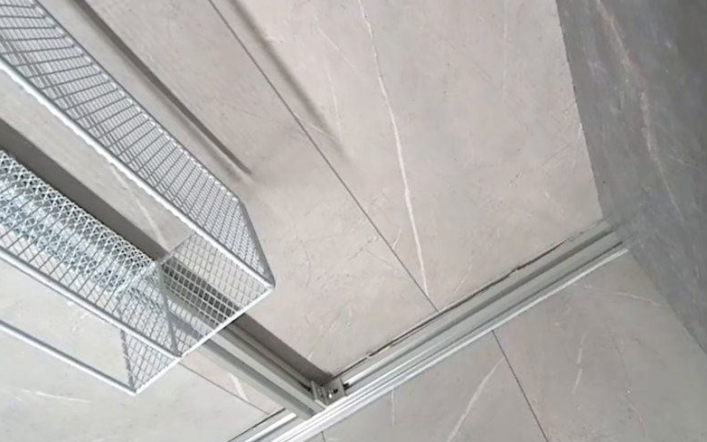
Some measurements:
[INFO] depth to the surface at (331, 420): 78.1 cm
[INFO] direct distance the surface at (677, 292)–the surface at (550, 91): 21.3 cm
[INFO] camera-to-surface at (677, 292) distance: 53.4 cm
